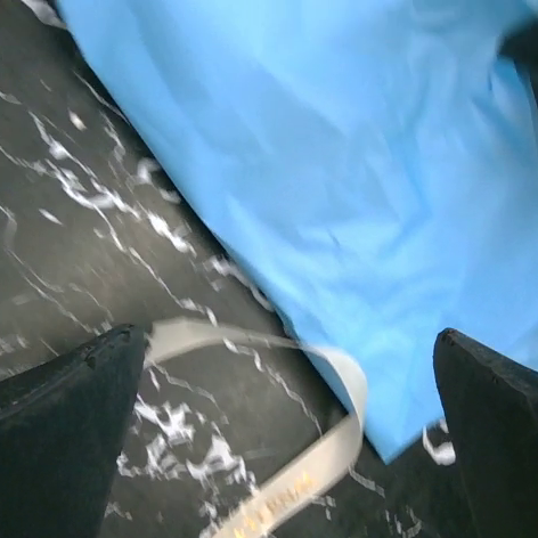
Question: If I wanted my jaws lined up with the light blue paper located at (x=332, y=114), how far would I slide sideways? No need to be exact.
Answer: Right: 23 mm.

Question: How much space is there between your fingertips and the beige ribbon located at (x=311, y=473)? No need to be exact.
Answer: 205 mm.

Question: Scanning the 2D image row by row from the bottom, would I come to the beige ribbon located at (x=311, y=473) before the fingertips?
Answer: Yes.

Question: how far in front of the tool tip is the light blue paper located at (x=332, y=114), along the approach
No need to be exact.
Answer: 164 mm.

